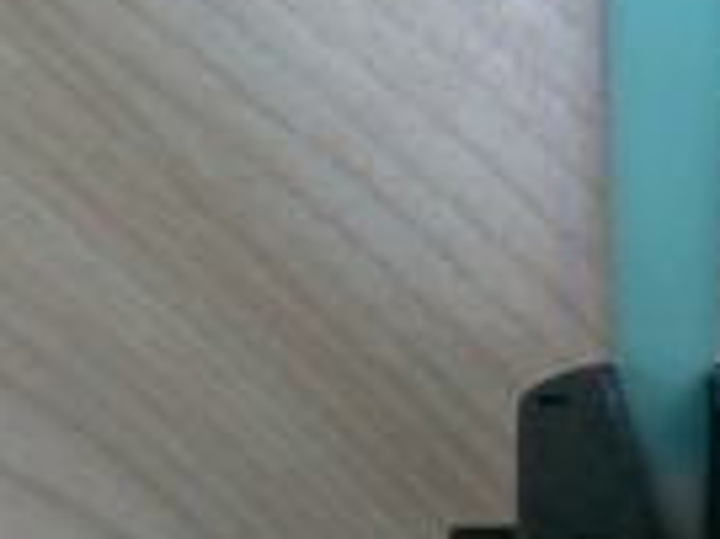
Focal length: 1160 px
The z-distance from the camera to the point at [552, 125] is 12.3 cm.
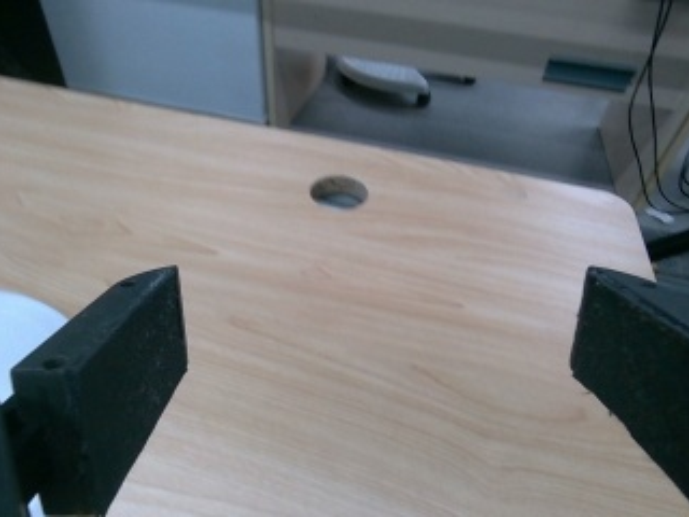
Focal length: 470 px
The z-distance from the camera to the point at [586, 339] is 9.5 cm.
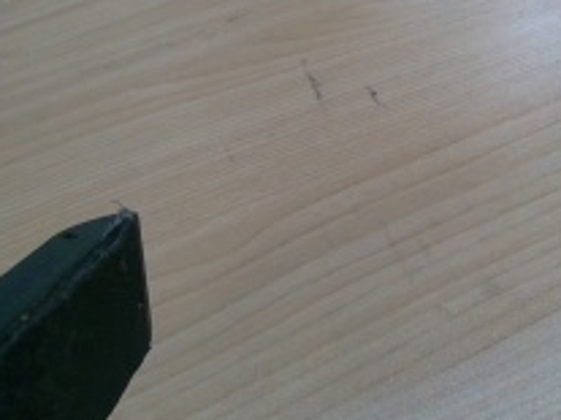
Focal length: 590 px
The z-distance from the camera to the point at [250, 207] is 22.2 cm.
